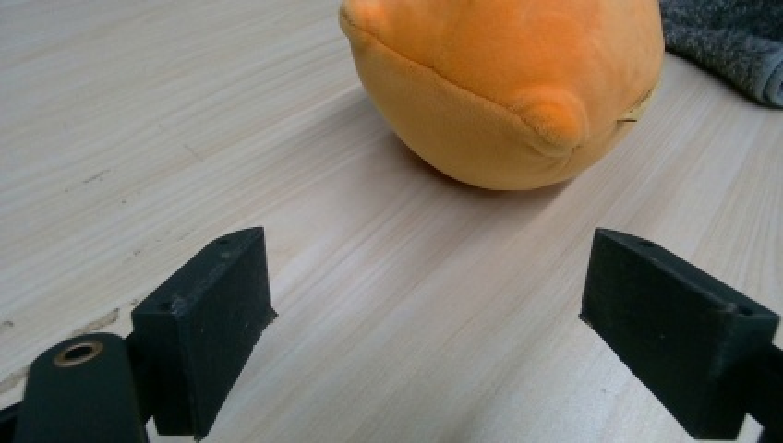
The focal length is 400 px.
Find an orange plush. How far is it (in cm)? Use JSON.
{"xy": [510, 82], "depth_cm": 13.8}
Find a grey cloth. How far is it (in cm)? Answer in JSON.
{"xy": [724, 32], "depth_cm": 28.0}
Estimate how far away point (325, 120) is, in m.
0.240
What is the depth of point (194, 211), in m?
0.193
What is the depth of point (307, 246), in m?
0.182
